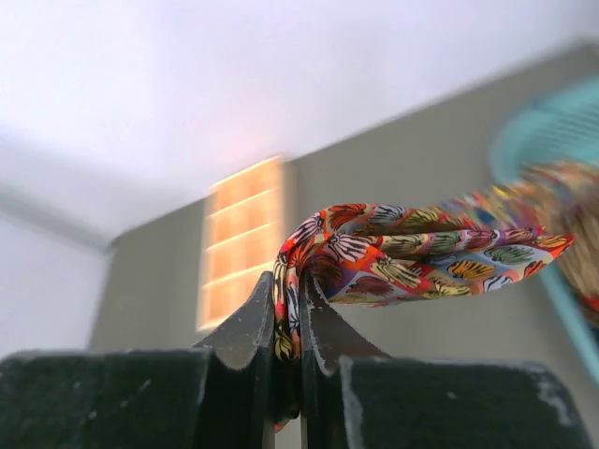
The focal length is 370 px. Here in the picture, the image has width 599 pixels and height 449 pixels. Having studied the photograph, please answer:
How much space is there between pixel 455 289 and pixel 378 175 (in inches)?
19.30

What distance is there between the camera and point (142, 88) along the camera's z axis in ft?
2.08

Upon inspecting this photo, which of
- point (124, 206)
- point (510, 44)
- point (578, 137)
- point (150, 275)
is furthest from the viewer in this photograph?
point (124, 206)

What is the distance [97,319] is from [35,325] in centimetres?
13.0

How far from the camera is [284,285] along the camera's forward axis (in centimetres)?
11.9

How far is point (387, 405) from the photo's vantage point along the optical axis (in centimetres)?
3.2

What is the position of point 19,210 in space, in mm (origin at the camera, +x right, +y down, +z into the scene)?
(-663, -21, 870)

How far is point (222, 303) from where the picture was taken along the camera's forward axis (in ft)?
2.11

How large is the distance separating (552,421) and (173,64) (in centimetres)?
65.9

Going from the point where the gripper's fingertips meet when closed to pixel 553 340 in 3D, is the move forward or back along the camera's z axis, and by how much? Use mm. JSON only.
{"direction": "forward", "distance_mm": 259}

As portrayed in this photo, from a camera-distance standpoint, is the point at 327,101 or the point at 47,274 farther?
the point at 47,274

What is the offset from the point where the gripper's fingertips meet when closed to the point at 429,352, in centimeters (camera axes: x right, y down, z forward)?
(16.9, 14.8, 31.9)

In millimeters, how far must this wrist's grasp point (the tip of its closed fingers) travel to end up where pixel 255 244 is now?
523

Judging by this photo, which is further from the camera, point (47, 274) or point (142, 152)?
point (47, 274)

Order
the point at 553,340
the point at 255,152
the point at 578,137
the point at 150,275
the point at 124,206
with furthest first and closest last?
1. the point at 124,206
2. the point at 150,275
3. the point at 255,152
4. the point at 578,137
5. the point at 553,340

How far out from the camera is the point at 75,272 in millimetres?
951

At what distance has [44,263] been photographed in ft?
2.93

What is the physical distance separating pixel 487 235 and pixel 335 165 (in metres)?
0.55

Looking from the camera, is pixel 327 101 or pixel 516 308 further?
pixel 327 101

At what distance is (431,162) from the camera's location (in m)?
0.59

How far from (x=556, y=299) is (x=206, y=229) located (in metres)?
0.66

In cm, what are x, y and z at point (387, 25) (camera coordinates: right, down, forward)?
(12.6, -27.9, 53.0)

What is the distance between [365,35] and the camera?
0.54 metres

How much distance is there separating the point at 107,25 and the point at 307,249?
0.57 m

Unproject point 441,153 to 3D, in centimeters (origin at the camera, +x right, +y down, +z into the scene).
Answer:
(22.7, -10.7, 59.1)

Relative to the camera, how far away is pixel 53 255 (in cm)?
91.5

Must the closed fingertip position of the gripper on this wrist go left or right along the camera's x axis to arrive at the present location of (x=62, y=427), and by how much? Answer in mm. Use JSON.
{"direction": "left", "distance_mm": 16}
